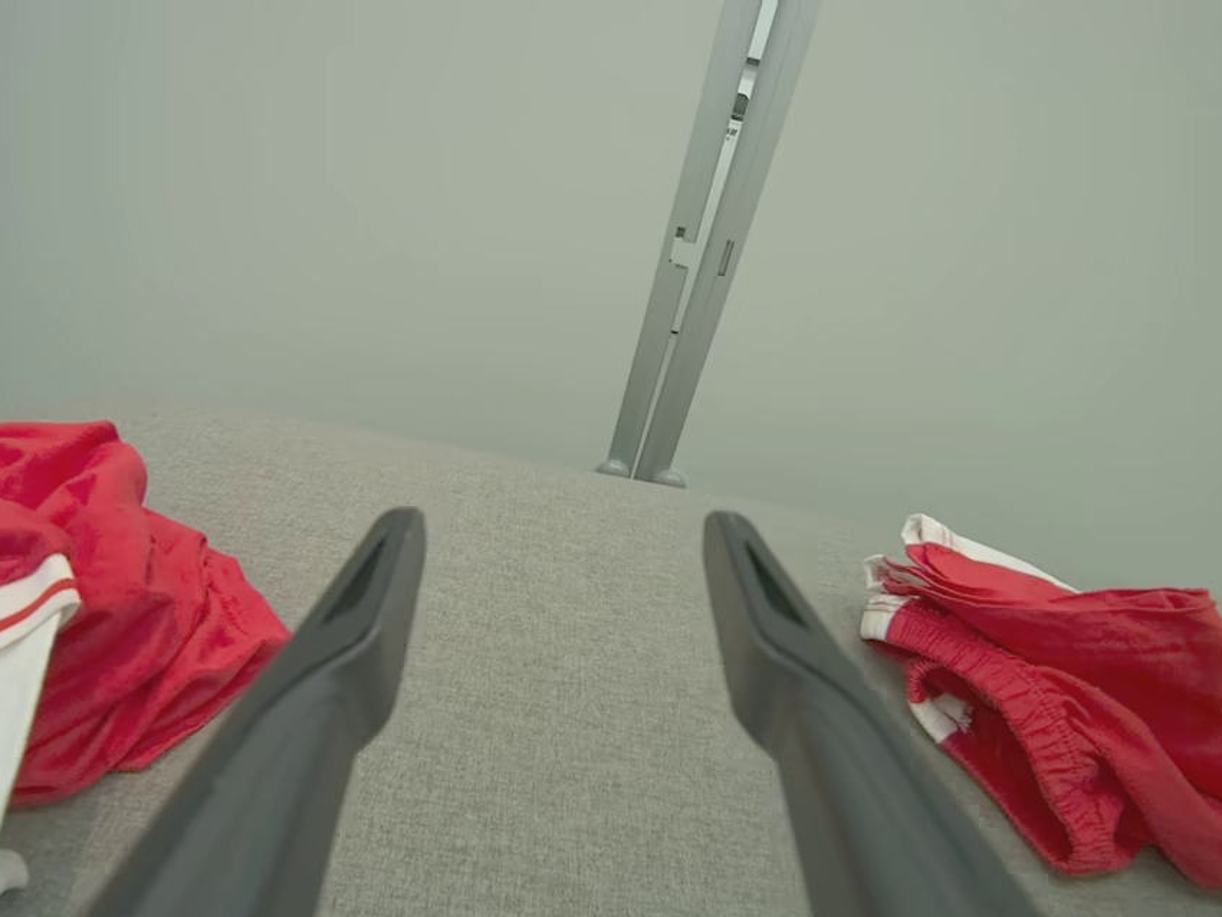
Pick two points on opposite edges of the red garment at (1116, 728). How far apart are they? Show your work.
True size ≈ 10.8 cm
Endpoints: (1078, 872), (1153, 590)
Apparent size = √((1153 - 1078)² + (872 - 590)²) = 292 px
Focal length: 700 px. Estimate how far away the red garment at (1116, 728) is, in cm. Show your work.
Distance = focal length · true size / apparent size = 700 · 10.8 / 292 = 25.9 cm
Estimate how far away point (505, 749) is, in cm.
25.9
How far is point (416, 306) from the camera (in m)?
0.74
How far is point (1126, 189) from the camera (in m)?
0.66
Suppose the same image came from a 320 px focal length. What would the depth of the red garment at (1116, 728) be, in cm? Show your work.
Distance = focal length · true size / apparent size = 320 · 10.8 / 292 = 11.8 cm
